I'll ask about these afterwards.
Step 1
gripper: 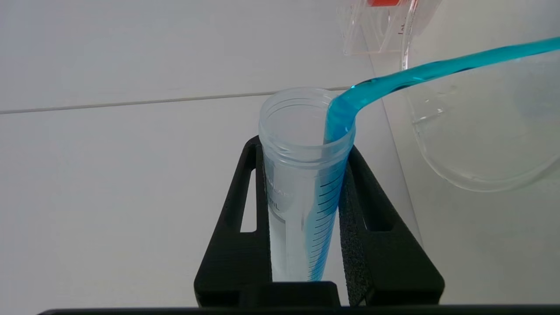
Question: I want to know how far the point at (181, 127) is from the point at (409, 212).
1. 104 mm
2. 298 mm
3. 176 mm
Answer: 2. 298 mm

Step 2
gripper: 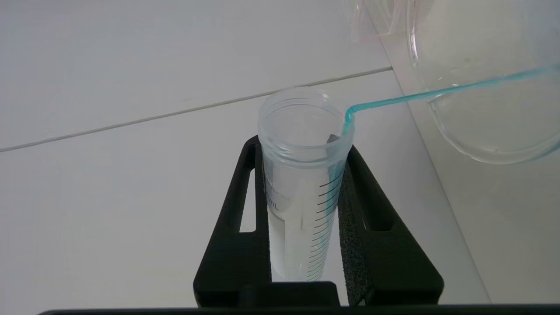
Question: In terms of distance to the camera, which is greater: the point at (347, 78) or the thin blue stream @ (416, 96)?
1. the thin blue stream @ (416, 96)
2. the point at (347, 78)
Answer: 2. the point at (347, 78)

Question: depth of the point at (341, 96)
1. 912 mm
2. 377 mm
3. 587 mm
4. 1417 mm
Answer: 2. 377 mm

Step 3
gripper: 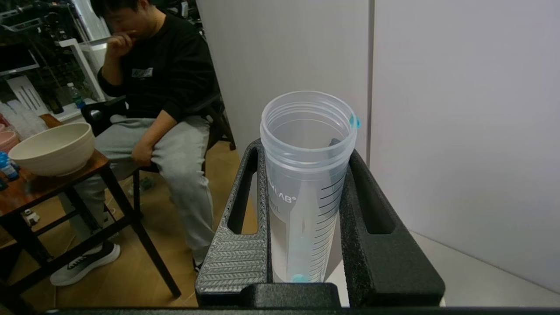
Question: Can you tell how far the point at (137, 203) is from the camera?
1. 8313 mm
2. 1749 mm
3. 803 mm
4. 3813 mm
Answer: 2. 1749 mm

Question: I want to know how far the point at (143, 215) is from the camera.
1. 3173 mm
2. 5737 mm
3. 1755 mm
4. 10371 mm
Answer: 3. 1755 mm

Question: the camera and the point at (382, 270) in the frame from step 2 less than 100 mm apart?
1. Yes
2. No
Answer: 1. Yes

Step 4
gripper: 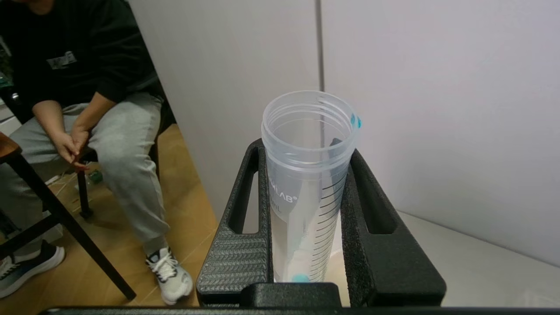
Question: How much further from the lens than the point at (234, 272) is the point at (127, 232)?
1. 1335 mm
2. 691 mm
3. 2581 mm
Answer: 1. 1335 mm

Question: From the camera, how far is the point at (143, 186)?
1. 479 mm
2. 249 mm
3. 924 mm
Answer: 3. 924 mm

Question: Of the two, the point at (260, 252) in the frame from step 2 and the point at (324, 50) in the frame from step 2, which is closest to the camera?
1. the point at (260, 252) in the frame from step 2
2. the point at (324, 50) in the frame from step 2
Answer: 1. the point at (260, 252) in the frame from step 2

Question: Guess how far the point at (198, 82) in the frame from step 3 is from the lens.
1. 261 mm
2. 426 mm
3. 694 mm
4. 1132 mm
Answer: 4. 1132 mm

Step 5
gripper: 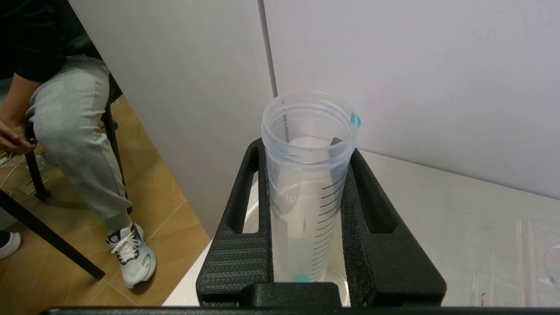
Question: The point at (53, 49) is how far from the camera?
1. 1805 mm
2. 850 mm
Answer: 2. 850 mm

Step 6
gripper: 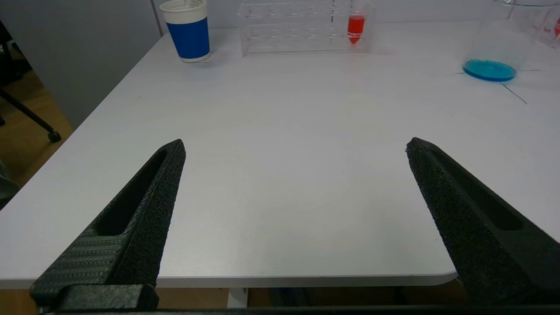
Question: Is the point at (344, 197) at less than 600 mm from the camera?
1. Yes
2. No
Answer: 1. Yes

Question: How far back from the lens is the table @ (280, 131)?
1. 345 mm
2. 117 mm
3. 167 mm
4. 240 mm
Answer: 1. 345 mm

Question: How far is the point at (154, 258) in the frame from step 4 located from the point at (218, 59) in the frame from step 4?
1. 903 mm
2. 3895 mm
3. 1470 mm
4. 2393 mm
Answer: 1. 903 mm

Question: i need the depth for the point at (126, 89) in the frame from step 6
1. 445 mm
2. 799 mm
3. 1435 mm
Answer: 1. 445 mm

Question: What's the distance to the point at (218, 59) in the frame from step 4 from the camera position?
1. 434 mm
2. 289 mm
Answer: 1. 434 mm

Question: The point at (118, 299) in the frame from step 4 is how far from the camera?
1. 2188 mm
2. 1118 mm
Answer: 2. 1118 mm

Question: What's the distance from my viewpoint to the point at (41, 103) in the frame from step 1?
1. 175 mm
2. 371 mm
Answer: 2. 371 mm

